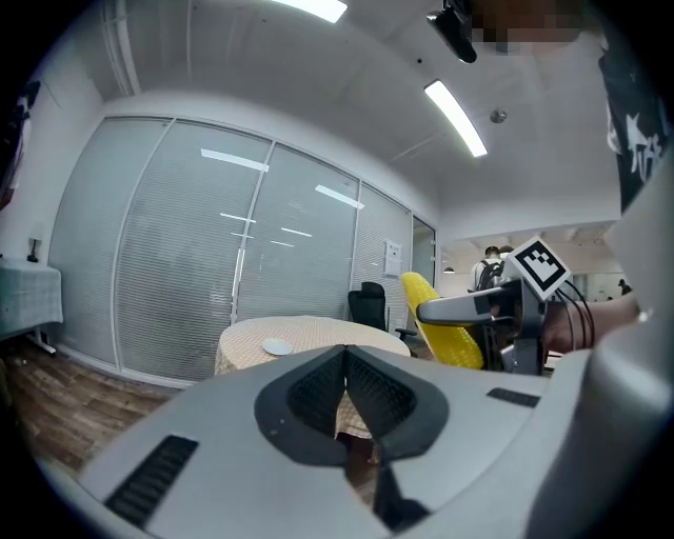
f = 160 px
Operator: I'd like the distance from the camera to the spot at (334, 260).
Robot: ~1.58m
Operator: Is there a plate in view? Yes or no?
Robot: yes
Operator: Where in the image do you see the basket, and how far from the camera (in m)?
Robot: not in view
